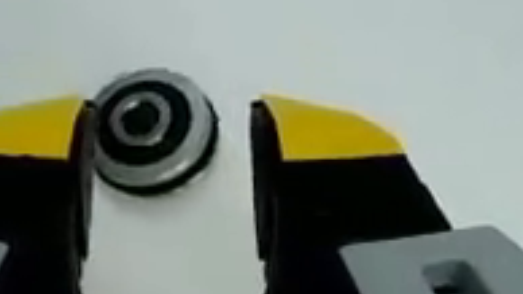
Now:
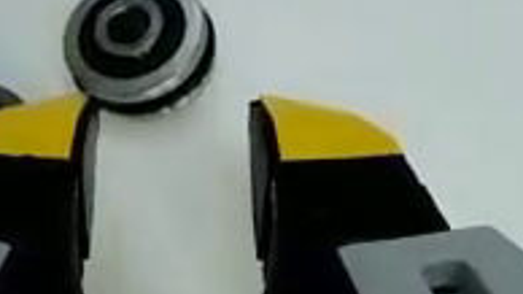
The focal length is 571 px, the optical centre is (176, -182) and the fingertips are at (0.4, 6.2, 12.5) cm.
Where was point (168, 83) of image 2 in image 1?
[177, 167]
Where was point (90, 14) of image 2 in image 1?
[105, 108]
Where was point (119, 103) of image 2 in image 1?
[133, 186]
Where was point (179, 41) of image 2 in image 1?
[186, 131]
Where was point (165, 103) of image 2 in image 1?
[176, 184]
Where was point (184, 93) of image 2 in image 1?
[192, 174]
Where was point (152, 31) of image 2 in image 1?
[162, 123]
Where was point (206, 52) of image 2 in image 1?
[211, 138]
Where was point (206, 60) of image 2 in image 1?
[211, 144]
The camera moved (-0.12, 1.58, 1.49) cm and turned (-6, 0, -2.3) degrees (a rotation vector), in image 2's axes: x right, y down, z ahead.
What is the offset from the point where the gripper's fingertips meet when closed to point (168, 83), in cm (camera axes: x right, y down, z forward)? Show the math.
In image 1: (177, 167)
Lens distortion: too large to triangulate
Depth ≈ 13.7 cm
Right of the camera ≈ -0.2 cm
Down from the camera ≈ 6.9 cm
Offset = (right, down, depth) - fingertips = (-0.2, 6.9, 13.7) - (0.4, 6.2, 12.5) = (-0.6, 0.7, 1.2) cm
Between the fingers? maybe
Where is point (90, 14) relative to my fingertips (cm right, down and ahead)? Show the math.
In image 1: (105, 108)
Lens distortion: too large to triangulate
Depth ≈ 15.8 cm
Right of the camera ≈ -2.5 cm
Down from the camera ≈ 5.7 cm
Offset = (right, down, depth) - fingertips = (-2.5, 5.7, 15.8) - (0.4, 6.2, 12.5) = (-2.9, -0.5, 3.3) cm
Between the fingers? no
